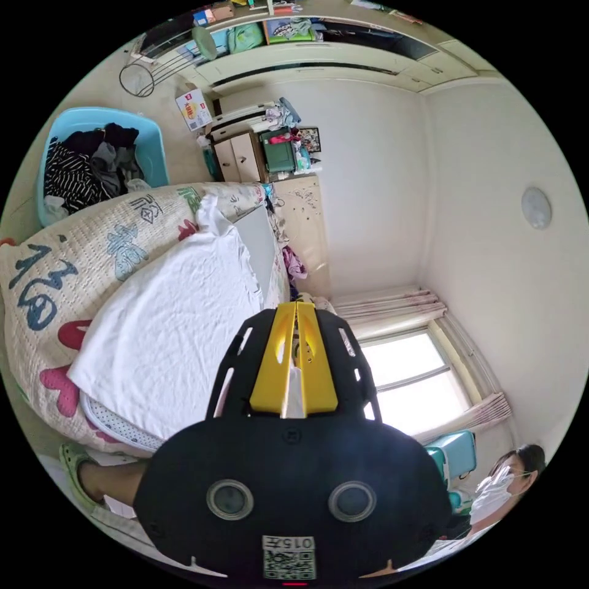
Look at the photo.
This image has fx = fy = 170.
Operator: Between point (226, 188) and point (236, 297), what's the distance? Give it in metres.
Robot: 0.558m.
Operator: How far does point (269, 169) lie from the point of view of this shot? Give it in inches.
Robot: 61.8in.
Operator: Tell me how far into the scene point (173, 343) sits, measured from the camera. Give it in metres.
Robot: 0.273m.
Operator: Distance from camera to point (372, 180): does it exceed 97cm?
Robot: Yes.
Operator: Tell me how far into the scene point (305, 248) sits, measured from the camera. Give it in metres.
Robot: 2.431m.
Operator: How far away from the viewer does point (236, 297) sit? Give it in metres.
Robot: 0.597m.
